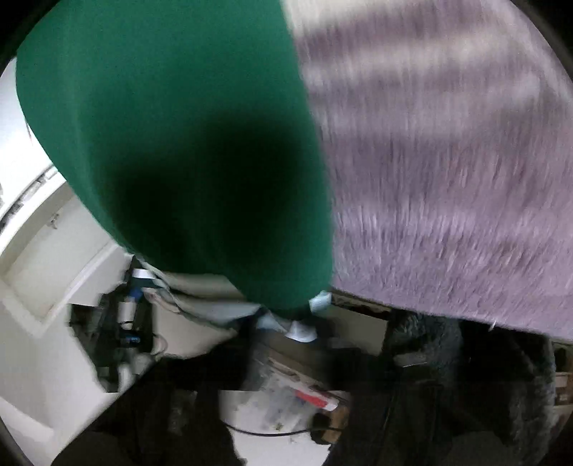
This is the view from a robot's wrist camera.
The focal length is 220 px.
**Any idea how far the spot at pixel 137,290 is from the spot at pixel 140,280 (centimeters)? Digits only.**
1.2

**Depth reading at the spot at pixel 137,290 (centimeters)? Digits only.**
17.2

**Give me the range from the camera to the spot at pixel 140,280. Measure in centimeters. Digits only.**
17.2

